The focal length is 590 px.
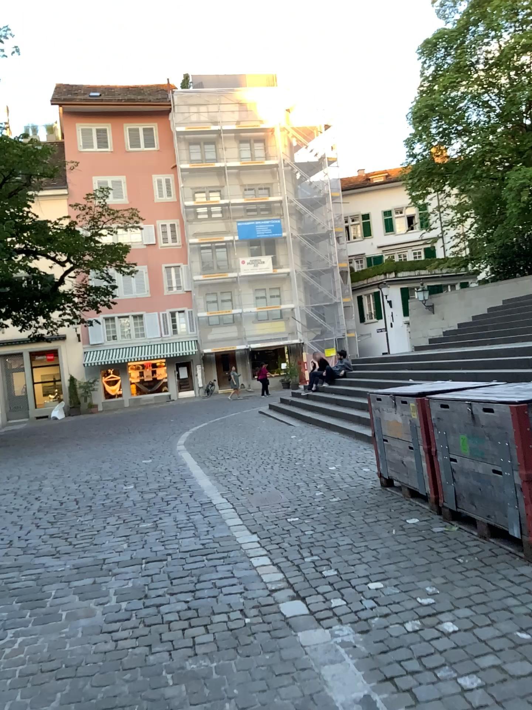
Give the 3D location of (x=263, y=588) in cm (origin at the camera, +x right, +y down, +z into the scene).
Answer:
(-1, 144, 354)

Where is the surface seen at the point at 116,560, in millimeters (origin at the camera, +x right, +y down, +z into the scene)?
(-1063, 1525, 4242)

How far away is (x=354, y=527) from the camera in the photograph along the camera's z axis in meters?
4.50

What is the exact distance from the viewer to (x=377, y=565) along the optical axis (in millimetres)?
3695

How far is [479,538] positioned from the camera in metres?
3.92

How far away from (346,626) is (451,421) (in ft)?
6.00

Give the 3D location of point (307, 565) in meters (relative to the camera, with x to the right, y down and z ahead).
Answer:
(0.28, 1.41, 3.82)

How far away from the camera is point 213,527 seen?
15.8 ft

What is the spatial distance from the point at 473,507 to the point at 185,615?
2086mm

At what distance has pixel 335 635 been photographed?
2887mm

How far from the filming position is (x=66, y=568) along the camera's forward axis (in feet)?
13.7

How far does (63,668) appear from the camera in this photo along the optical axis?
2.79 meters

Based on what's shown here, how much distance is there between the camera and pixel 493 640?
2658 mm

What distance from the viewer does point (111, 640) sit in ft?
9.96
